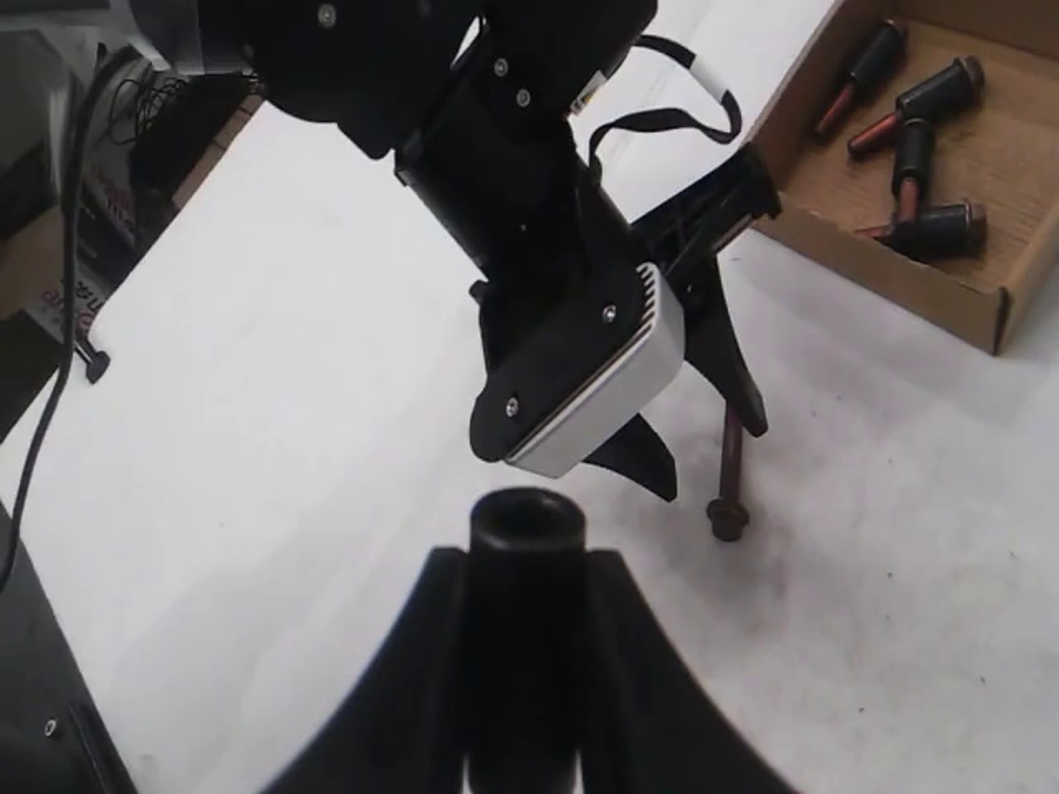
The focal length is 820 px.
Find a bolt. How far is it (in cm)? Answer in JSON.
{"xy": [725, 511], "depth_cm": 34.8}
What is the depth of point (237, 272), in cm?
59.6
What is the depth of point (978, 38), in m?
0.425
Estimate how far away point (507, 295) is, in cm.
26.7
